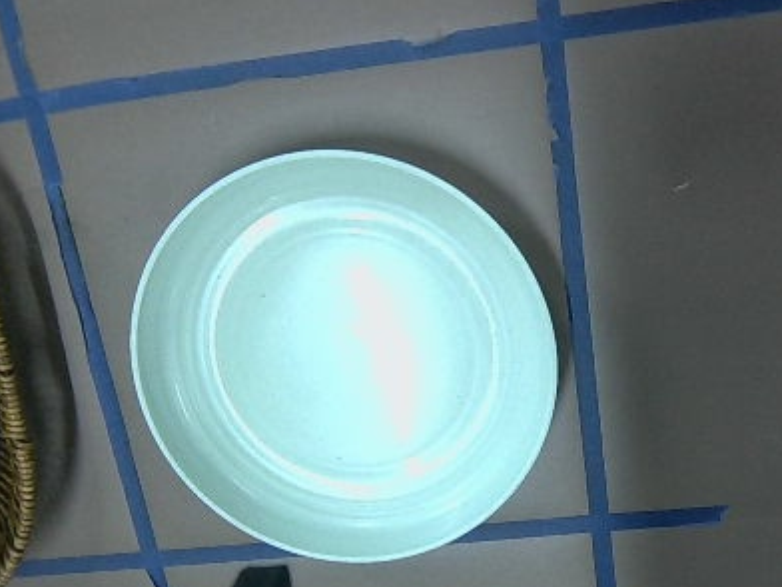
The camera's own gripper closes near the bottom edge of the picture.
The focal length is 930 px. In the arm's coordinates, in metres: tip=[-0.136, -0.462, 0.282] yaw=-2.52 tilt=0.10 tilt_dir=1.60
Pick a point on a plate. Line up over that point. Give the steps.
Plate: pixel (344, 336)
Where the gripper would land: (578, 265)
Error right in the picture: about -0.110 m
Error up in the picture: about -0.032 m
Picture right, in the arm's axes = (cos(yaw), sin(yaw)) = (cos(-2.52), sin(-2.52)) = (-0.813, -0.582)
Picture up, in the arm's axes = (-sin(yaw), cos(yaw)) = (0.582, -0.813)
Move = error right * picture right + error up * picture up = -0.110 * (-0.813, -0.582) + (-0.032) * (0.582, -0.813) = (0.071, 0.090) m
New position = tip + move = (-0.136, -0.462) + (0.071, 0.090) = (-0.065, -0.372) m
Distance to move = sqrt(0.071^2 + 0.090^2) = 0.115 m
Lined up before the move (within 0.02 m)? 0.115 >= 0.02, so no
